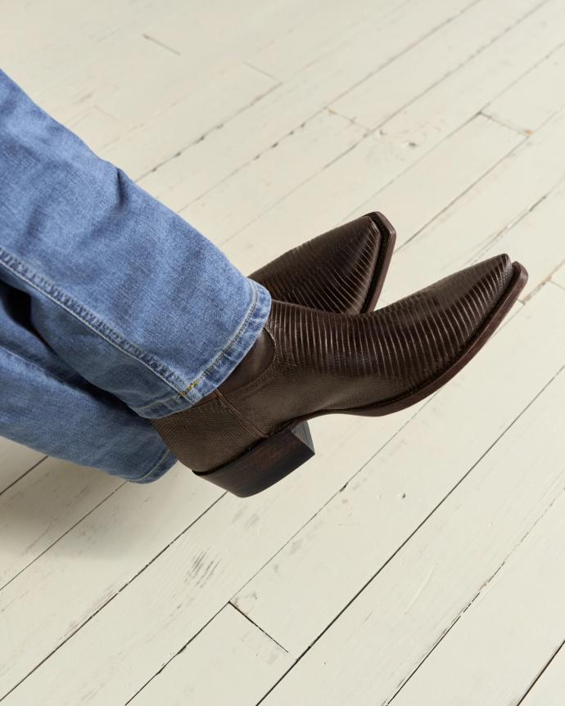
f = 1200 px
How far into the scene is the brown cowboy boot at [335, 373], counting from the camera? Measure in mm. approximately 880 millimetres
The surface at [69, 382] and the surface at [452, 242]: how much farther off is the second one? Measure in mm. approximately 354 millimetres
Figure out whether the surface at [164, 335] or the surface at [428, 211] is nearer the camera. the surface at [164, 335]
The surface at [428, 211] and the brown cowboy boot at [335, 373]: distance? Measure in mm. approximately 425 millimetres
